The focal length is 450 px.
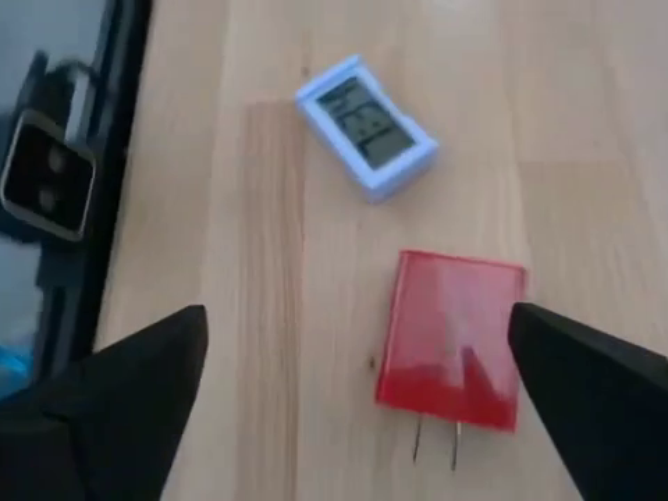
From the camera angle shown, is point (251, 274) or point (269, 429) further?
point (251, 274)

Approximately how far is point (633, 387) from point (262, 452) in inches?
5.54

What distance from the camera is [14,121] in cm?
17.5

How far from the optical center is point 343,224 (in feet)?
0.660

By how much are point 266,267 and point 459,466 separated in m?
0.109

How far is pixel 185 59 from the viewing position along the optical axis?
244mm

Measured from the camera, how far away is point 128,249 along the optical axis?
0.694 ft

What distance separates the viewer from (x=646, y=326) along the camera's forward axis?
6.79 inches

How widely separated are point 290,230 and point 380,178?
0.047m

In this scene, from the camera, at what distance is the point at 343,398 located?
0.178 metres

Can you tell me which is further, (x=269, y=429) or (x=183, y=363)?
(x=269, y=429)

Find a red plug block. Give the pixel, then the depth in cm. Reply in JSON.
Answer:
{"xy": [455, 334], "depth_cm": 15.3}

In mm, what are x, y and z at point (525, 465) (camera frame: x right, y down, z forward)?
(68, 77, 163)

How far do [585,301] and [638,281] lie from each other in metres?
0.022

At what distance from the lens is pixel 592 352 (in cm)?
8.0

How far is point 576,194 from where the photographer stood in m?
0.192

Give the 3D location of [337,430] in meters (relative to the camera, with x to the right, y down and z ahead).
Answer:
(0.001, 0.070, 0.175)

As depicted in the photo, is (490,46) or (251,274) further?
(490,46)
